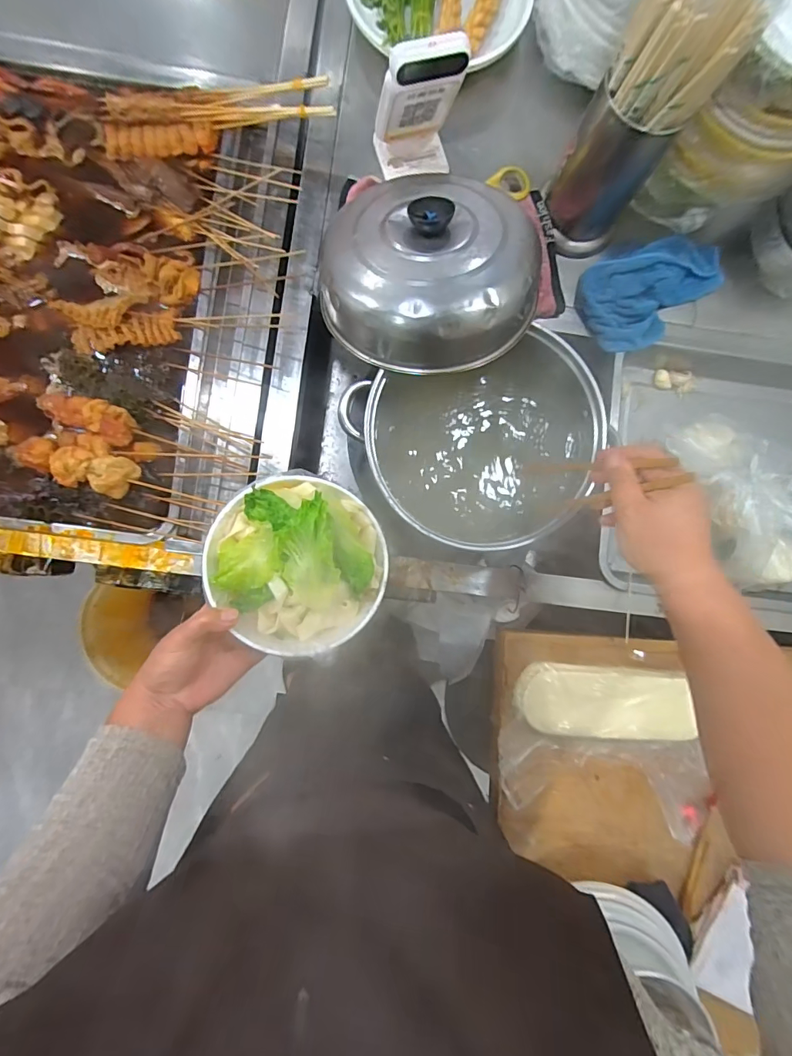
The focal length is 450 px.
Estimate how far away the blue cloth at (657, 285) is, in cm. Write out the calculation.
Endpoints: (579, 318), (722, 271)
True size ≈ 19.7 cm
Size in pixels = √((722 − 579)² + (318 − 271)²) = 151 px
Distance from the camera = focal length × true size ÷ size in pixels = 450 × 19.7 ÷ 151 = 58.7 cm
